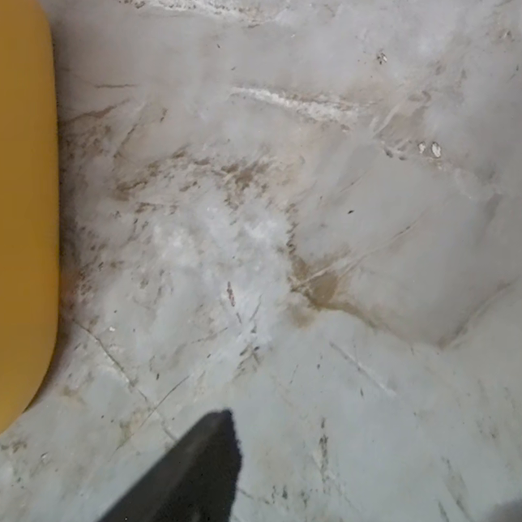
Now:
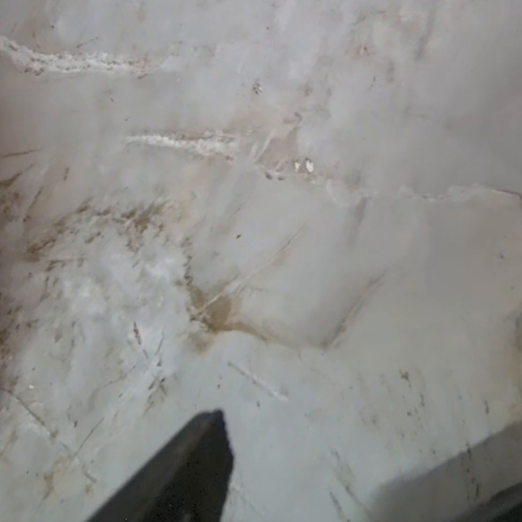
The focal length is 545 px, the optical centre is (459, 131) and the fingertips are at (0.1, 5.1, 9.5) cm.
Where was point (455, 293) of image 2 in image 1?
out of view
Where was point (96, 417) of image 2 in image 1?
[181, 374]
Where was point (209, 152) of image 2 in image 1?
[322, 117]
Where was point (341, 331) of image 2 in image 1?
[462, 332]
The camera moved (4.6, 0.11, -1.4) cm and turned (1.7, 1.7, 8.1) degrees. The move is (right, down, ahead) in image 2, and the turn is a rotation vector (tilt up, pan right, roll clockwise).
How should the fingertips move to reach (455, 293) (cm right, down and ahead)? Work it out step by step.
Same point in image 1: out of view, so can't triangulate
Depth by eye: about 18.0 cm
Right of the camera: about -0.1 cm
Down from the camera: about 5.0 cm
Offset = (right, down, depth) - fingertips = (-0.1, 5.0, 18.0) - (0.1, 5.1, 9.5) = (-0.2, -0.1, 8.5) cm
Would the fingertips close on that exact spot? no
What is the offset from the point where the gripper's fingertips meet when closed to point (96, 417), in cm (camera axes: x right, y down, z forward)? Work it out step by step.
Same point in image 1: (181, 374)
Lens distortion: small
Corrected for the turn = (181, 374) rotated by (-1.7, -1.7, -8.1) degrees = (196, 437)
Disparity in x = 196 - 96 = 100 px
Pixels from centre = 196 - 459 = -263 px
Depth = (focal length * move right - pixels from centre * move ahead) / disparity = (545 * 4.6 - (-263) * (-1.4)) / 100 = (2507 - 368.2) / 100 = 2138.8 / 100 = 21.4 cm
Right of the camera: about -14.3 cm
Down from the camera: about 10.5 cm
Offset = (right, down, depth) - fingertips = (-14.3, 10.5, 21.4) - (0.1, 5.1, 9.5) = (-14.4, 5.4, 11.9) cm
Would the fingertips close on that exact spot? no
